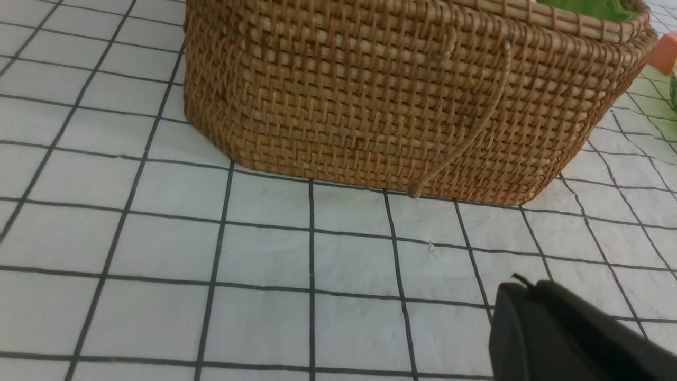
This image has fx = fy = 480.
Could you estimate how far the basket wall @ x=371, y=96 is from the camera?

24.8 cm

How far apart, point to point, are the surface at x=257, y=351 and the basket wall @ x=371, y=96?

13.6 cm

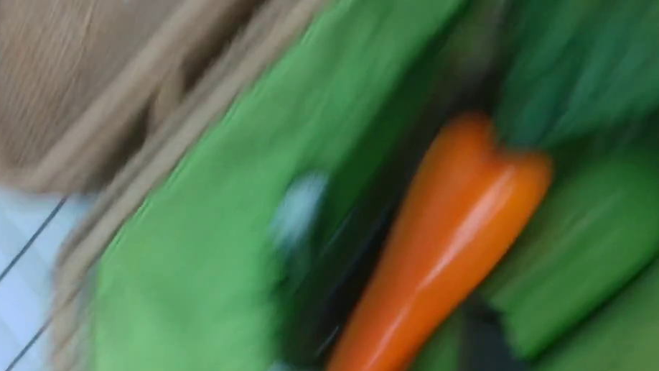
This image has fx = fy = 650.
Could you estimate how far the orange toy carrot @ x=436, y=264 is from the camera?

22.1 cm

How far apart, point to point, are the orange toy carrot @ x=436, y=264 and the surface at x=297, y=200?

8.8 cm

